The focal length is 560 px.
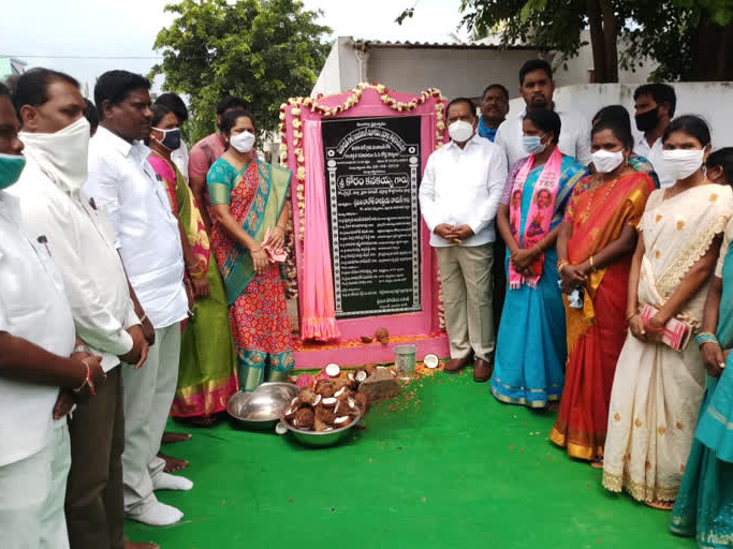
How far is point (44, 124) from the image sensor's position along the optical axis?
78.7 inches

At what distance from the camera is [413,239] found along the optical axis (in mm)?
4928

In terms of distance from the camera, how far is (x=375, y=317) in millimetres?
4950

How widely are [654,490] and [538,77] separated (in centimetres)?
305

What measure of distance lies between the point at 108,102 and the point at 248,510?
214 centimetres

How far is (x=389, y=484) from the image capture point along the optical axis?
3.07 m

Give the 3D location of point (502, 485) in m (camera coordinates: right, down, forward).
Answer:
(0.73, 1.14, 3.03)

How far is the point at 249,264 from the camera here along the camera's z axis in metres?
4.06

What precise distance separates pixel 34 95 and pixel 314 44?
53.5ft

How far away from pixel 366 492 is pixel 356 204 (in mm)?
2510

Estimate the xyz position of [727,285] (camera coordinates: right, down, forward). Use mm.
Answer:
(1505, 47, 2351)

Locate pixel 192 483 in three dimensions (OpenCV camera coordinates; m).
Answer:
(-0.97, 1.16, 3.12)

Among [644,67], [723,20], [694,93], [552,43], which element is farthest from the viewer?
[644,67]

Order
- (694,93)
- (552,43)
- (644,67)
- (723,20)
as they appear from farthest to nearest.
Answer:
(644,67)
(552,43)
(694,93)
(723,20)

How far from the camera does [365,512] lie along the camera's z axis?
2.82 meters

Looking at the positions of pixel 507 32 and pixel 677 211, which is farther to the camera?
pixel 507 32

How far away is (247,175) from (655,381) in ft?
9.40

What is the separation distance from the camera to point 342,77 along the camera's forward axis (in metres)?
10.0

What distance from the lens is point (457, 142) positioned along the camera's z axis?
4.44 m

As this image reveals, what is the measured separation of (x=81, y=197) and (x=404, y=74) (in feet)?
31.9

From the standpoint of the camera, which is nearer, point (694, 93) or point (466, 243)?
point (466, 243)

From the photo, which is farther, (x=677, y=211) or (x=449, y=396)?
(x=449, y=396)

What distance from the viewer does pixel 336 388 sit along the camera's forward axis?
12.7 ft
